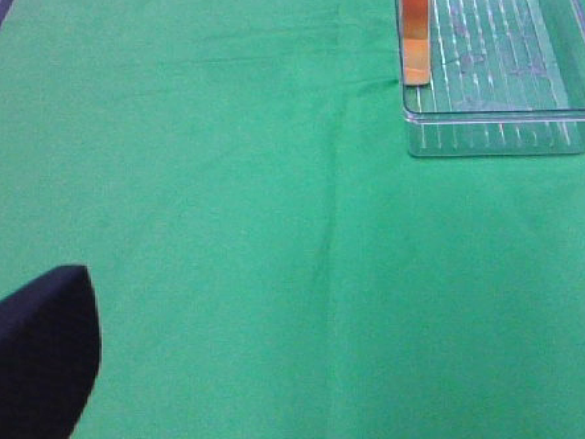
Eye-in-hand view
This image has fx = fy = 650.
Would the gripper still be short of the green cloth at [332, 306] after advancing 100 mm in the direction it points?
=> yep
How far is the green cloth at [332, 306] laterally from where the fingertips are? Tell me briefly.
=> My estimate is 10 mm left.
